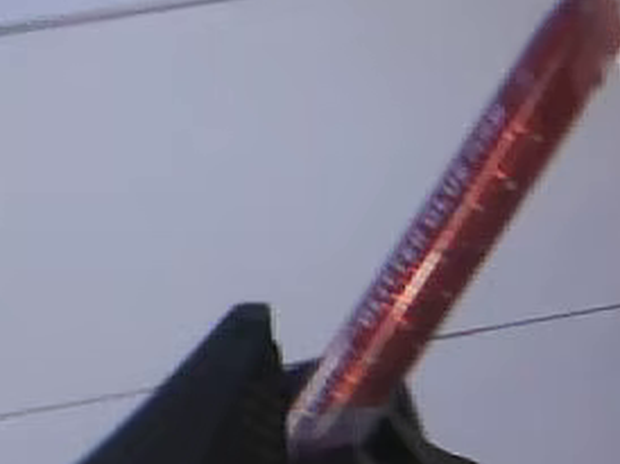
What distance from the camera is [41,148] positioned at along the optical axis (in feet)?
3.66

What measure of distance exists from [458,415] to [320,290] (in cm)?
20.0

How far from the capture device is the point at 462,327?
45.67 inches

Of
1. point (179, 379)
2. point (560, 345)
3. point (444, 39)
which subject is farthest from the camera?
point (560, 345)

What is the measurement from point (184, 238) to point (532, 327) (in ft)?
1.20

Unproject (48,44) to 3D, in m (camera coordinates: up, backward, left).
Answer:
(0.180, -1.088, 0.246)

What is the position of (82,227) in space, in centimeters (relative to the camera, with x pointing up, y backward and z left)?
(0.7, -113.7, 21.9)

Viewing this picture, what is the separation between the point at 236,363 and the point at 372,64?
99.5 cm

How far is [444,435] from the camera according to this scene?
47.02 inches

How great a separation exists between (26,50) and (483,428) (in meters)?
0.60

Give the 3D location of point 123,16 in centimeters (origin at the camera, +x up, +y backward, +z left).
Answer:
(20.5, -108.0, 17.7)

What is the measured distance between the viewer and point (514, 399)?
3.879 ft

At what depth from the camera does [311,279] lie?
114.6cm

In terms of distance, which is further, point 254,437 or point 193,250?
point 193,250

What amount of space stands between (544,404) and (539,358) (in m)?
0.05

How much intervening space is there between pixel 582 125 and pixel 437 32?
17.6cm

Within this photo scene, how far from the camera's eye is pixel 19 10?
1.08 m

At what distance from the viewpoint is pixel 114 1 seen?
107.6 centimetres

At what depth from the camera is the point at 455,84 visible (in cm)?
108.5

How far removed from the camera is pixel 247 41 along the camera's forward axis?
108.1 cm

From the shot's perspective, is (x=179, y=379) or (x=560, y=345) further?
(x=560, y=345)

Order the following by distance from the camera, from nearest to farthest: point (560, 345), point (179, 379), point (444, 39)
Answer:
point (179, 379) < point (444, 39) < point (560, 345)
